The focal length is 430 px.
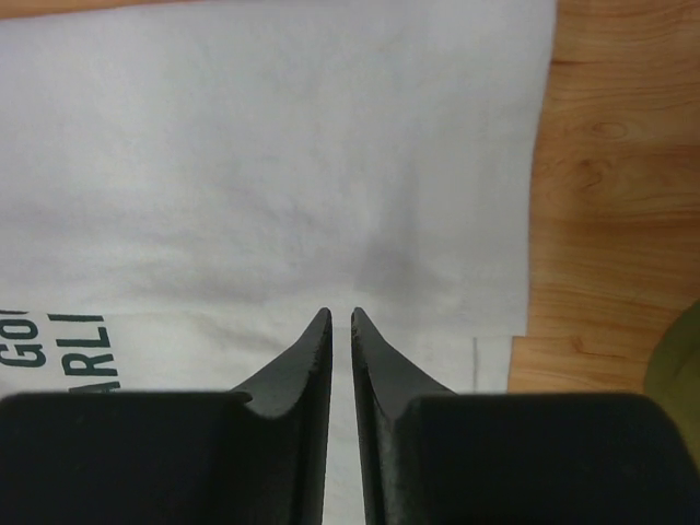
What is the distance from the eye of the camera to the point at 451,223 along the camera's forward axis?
0.579 ft

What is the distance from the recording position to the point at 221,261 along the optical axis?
0.191m

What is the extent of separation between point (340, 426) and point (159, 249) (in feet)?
0.402

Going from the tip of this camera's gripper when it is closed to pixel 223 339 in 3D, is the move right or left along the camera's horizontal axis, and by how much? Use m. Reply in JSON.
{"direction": "left", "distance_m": 0.057}

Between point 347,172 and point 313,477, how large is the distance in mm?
122

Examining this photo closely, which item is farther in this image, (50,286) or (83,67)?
(50,286)

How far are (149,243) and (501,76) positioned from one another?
0.535 ft

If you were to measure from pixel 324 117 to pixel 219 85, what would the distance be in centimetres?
4.4

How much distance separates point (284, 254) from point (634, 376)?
0.168 m

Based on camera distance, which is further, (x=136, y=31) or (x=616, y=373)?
(x=616, y=373)

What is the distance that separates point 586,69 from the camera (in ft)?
0.509

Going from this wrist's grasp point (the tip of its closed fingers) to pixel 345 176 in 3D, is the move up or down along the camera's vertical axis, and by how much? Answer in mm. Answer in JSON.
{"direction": "up", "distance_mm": 55}

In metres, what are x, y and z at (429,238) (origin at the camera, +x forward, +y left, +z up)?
(0.179, -0.036, 0.009)

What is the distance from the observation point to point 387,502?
0.208ft

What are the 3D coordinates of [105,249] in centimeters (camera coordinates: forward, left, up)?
(19.4, 11.1, 0.5)

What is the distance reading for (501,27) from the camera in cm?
15.3

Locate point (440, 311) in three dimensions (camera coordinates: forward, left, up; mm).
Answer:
(189, -42, -23)

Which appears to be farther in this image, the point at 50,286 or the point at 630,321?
the point at 50,286

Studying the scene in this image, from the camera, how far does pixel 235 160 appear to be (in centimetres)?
17.6

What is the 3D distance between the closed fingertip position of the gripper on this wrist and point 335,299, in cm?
4.3

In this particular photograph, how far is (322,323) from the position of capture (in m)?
0.125

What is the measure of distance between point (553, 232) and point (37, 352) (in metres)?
0.257

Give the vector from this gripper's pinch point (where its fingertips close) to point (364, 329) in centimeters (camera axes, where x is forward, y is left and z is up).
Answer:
(-3.0, -0.7, 0.1)

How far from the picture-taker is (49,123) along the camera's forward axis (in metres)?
0.180

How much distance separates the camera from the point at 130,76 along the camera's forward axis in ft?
0.558
